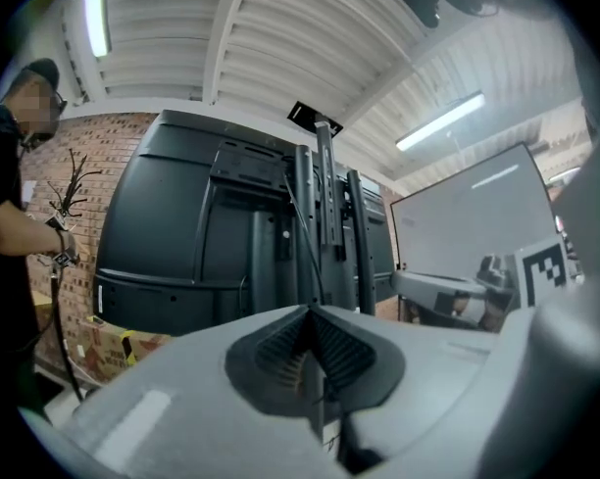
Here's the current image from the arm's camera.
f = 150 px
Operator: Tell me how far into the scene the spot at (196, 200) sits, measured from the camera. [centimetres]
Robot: 31.5
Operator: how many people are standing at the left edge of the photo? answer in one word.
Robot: one
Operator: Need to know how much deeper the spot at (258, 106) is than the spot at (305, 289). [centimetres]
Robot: 96.3
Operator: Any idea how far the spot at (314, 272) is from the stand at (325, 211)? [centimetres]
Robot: 19.3
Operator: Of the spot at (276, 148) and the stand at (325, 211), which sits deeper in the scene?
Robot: spot at (276, 148)
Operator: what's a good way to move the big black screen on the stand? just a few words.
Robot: slowly, holding the stand's frame
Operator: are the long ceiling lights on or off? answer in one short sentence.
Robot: the ceiling lights are on.
